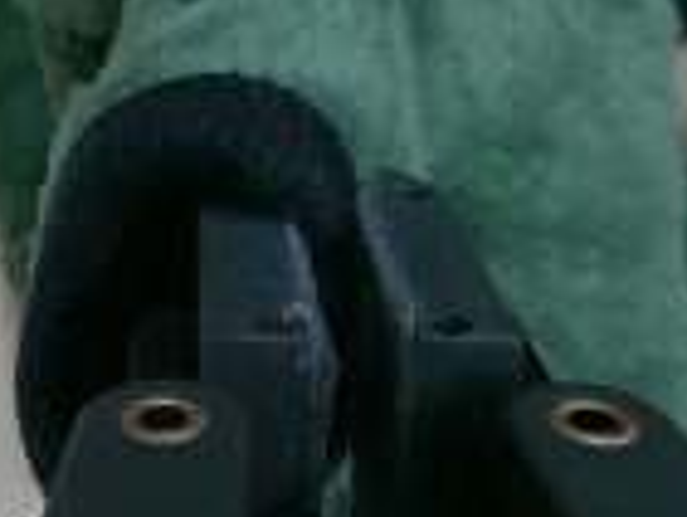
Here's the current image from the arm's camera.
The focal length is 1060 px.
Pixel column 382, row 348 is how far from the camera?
It's about 0.085 meters away.

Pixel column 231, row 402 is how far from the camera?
It's about 0.072 meters away.

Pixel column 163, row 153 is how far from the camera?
It's about 0.099 meters away.

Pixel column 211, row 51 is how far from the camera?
It's about 0.118 meters away.

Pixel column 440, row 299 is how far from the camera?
It's about 0.084 meters away.

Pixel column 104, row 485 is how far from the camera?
It's about 0.065 meters away.

